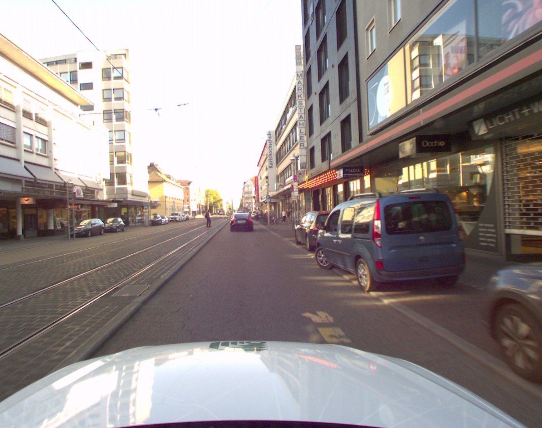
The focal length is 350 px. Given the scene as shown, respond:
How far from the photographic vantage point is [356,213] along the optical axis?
276 inches

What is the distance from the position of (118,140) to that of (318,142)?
36119 mm

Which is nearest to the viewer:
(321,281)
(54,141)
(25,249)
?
(321,281)

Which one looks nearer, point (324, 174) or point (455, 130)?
point (455, 130)

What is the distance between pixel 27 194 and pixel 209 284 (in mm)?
22269

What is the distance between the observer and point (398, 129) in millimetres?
10591

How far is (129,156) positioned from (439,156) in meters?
49.5

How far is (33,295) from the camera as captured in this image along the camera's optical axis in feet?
20.2

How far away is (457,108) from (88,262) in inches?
427

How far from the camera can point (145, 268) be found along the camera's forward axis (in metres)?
9.09

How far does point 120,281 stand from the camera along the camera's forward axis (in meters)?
7.45

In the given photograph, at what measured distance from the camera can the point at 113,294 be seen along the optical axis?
239 inches

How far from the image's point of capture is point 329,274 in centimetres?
848

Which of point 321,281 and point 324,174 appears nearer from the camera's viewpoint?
point 321,281

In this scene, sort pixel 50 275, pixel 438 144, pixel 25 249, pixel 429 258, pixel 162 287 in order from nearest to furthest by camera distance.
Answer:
pixel 429 258
pixel 162 287
pixel 50 275
pixel 438 144
pixel 25 249

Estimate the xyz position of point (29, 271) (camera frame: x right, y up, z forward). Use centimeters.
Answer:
(-677, -159, 903)

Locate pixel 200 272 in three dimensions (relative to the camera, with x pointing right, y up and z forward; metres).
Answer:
(-1.86, -1.48, 8.81)

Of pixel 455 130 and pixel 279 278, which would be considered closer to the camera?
pixel 279 278

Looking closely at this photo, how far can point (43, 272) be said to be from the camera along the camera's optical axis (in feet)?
28.7

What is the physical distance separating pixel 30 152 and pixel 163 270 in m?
25.5

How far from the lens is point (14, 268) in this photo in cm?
969

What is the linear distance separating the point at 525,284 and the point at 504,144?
23.5ft

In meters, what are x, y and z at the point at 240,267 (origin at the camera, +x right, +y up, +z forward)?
(-0.88, -1.44, 9.52)
